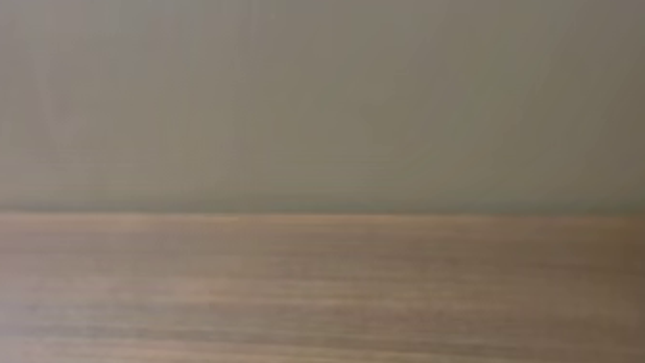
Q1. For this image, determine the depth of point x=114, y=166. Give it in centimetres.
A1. About 70.8 cm.

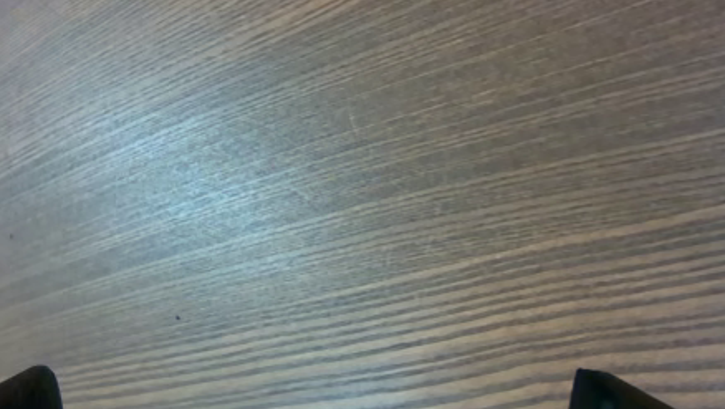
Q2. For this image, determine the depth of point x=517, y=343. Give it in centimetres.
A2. About 22.4 cm.

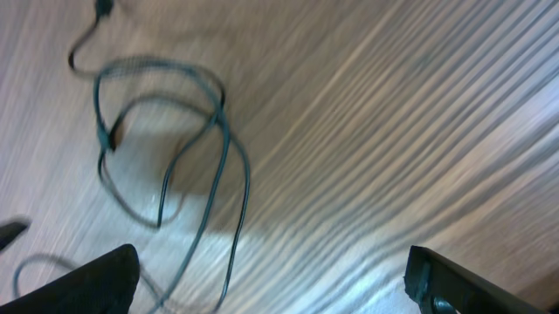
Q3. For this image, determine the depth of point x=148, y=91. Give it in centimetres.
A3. About 25.4 cm.

